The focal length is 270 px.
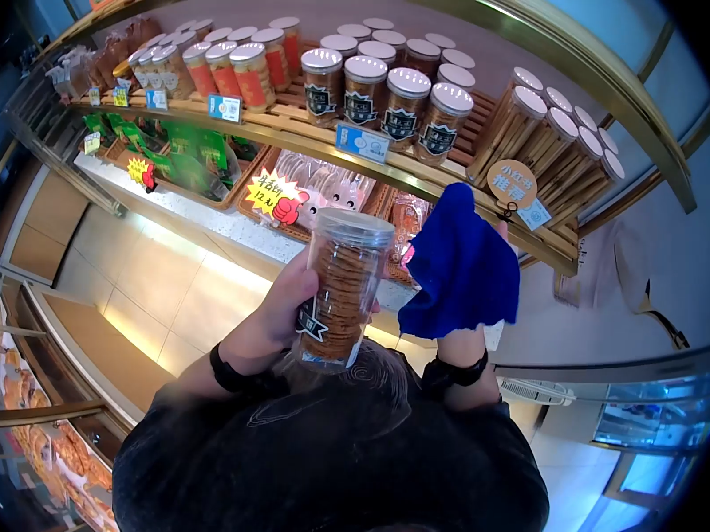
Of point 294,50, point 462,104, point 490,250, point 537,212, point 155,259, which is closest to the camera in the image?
point 490,250

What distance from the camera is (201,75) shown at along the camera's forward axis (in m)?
0.387

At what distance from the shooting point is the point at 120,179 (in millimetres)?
851

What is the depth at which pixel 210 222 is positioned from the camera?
2.620 ft

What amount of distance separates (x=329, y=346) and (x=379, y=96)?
38.6 centimetres

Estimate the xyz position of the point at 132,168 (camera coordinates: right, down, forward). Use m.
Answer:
(-0.817, -0.365, 0.715)

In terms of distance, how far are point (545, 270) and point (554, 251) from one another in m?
0.591

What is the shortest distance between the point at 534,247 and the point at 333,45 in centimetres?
51.9

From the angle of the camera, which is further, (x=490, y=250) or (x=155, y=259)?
(x=155, y=259)

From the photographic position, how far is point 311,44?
1.431 ft

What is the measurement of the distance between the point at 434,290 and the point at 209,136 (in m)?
0.745

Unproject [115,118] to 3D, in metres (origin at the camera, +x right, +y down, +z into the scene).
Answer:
(-1.025, -0.650, 0.710)

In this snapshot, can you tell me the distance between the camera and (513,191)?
39.1 cm

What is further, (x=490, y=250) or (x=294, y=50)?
(x=294, y=50)

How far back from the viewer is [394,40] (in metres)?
0.371

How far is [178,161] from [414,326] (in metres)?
0.777

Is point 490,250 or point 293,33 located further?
point 293,33

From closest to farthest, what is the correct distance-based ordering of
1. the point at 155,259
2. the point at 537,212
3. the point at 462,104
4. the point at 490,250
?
the point at 490,250 → the point at 462,104 → the point at 537,212 → the point at 155,259

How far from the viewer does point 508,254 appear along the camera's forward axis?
0.239 m

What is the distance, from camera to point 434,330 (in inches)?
10.93

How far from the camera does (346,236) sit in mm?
208

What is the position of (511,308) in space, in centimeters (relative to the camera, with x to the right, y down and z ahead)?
(14.5, 3.9, 22.1)

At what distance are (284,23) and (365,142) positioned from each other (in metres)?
0.322
